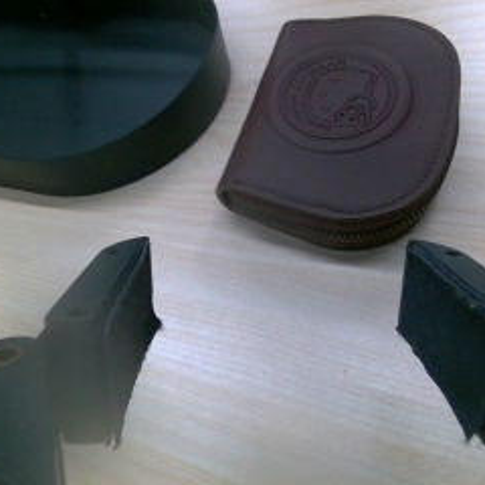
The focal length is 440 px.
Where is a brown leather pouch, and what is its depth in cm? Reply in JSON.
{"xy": [338, 166], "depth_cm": 16.8}
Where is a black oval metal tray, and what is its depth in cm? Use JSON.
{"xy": [47, 95], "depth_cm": 27.6}
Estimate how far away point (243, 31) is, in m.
0.270
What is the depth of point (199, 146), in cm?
22.6
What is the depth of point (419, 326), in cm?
9.6
